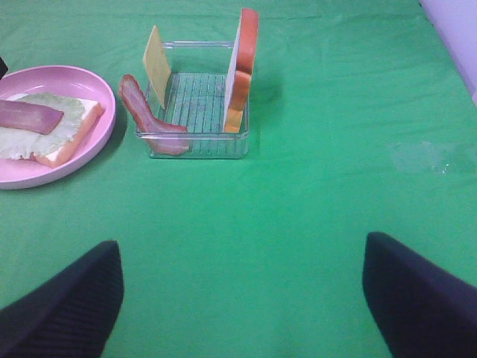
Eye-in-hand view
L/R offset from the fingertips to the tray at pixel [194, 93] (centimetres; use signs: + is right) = -5.4
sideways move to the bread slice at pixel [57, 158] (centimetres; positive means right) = -20.5
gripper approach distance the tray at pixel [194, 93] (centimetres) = 44.3
